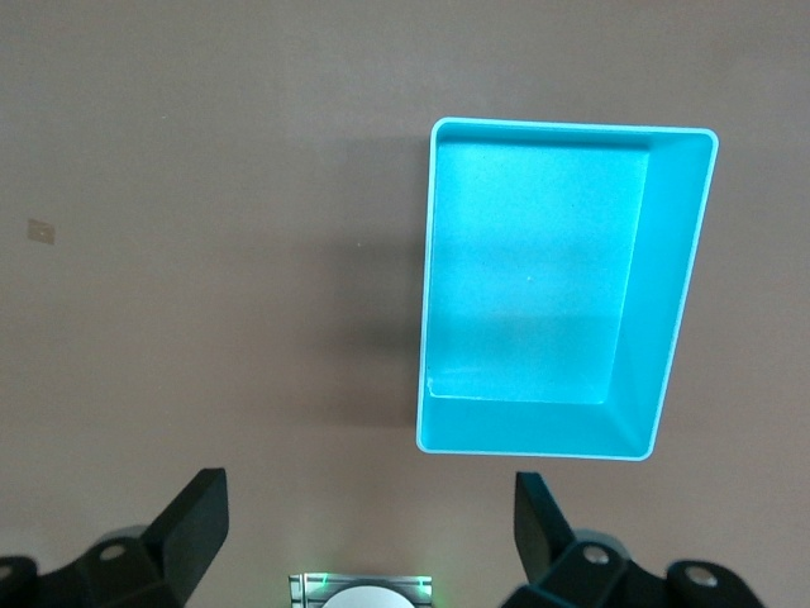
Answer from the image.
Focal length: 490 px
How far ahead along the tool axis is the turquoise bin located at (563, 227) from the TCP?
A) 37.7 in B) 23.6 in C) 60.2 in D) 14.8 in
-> D) 14.8 in
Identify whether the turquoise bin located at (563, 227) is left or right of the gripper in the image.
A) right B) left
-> A) right
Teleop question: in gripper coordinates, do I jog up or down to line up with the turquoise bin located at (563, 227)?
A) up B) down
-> A) up
